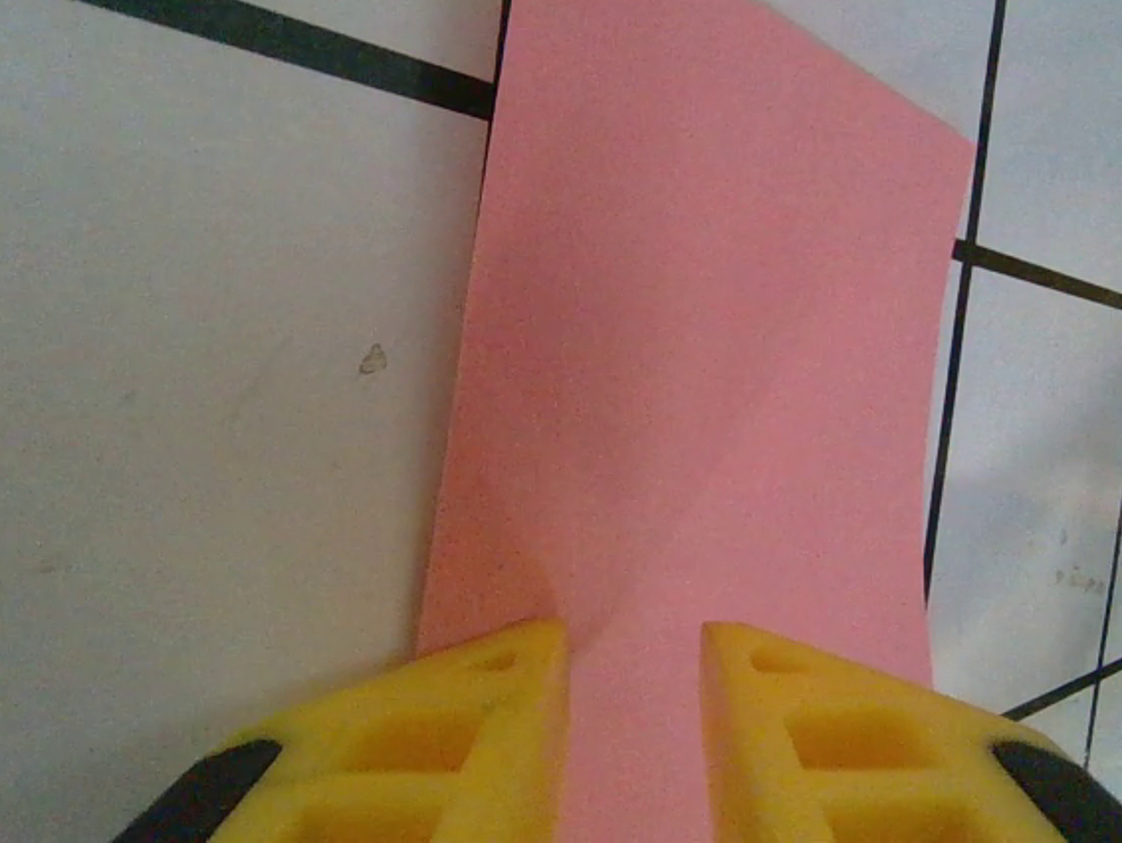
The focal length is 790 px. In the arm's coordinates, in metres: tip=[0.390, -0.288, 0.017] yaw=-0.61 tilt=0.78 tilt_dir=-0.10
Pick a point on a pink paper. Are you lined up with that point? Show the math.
Pink paper: at (716, 227)
Where the gripper would land if lowered vertically: (602, 642)
Gap right in the image ≈ 0.019 m
Gap up in the image ≈ 0.051 m
Image right, in the arm's axes = (cos(yaw), sin(yaw)) = (cos(-0.61), sin(-0.61)) = (0.820, -0.573)
Image up, in the arm's axes = (-sin(yaw), cos(yaw)) = (0.573, 0.820)
Move = gap right × image right + gap up × image up = 0.019 × (0.820, -0.573) + 0.051 × (0.573, 0.820) = (0.045, 0.031) m
Target = tip + move = (0.390, -0.288) + (0.045, 0.031) = (0.435, -0.257) m
Distance to move = √(0.045² + 0.031²) = 0.055 m
Lined up (within 0.02 m)? 0.055 ≥ 0.02, so no
